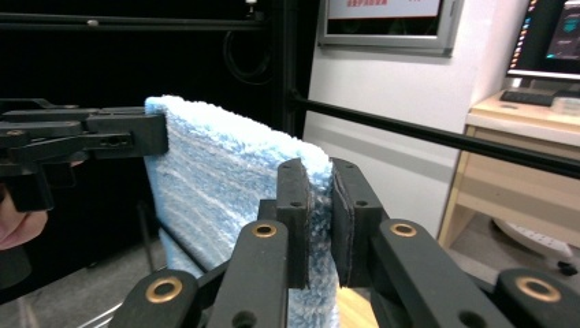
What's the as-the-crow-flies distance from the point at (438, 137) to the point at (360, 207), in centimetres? 95.8 centimetres.
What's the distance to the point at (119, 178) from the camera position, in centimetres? 121.9 centimetres.
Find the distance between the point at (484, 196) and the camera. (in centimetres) 118.9 centimetres.
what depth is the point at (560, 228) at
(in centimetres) 105.1 centimetres.
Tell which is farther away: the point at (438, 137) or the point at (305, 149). The point at (438, 137).
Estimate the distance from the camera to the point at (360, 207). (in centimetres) 7.8 centimetres.
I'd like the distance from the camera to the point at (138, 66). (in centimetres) 105.4 centimetres.
